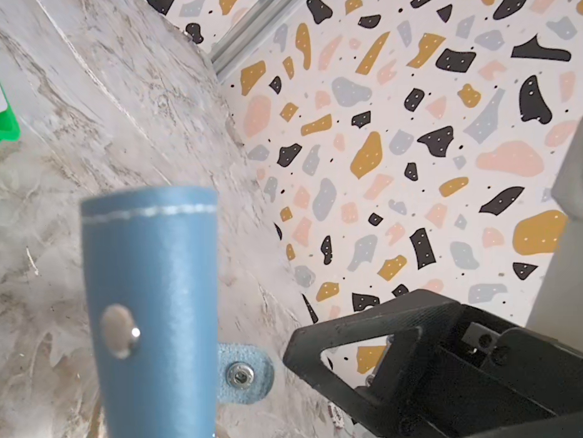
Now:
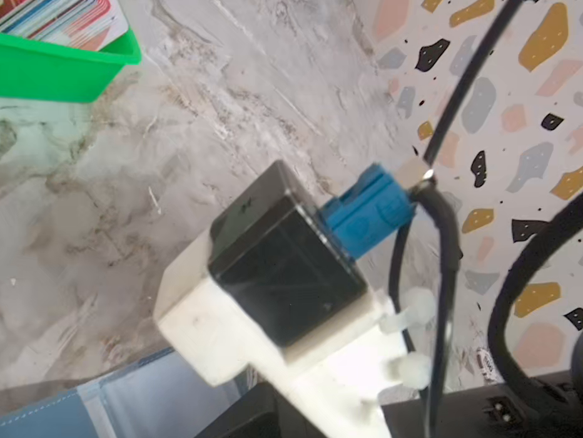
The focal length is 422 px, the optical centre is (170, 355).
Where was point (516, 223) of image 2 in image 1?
[355, 296]
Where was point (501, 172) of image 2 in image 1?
[342, 254]
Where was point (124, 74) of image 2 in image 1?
[5, 144]
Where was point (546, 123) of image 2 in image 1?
[371, 220]
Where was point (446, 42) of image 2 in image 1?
[299, 147]
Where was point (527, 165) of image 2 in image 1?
[360, 250]
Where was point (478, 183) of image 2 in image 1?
[327, 261]
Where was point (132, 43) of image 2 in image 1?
[10, 121]
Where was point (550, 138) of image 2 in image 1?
[375, 231]
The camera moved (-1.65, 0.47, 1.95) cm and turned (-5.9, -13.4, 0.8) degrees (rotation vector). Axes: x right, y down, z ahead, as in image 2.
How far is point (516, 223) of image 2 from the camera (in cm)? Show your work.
In image 1: (355, 296)
Lens distortion: small, but non-square pixels can throw off triangulation
Depth: about 56.6 cm
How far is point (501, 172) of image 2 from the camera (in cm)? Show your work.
In image 1: (342, 254)
Lens distortion: small, but non-square pixels can throw off triangulation
Depth: about 56.8 cm
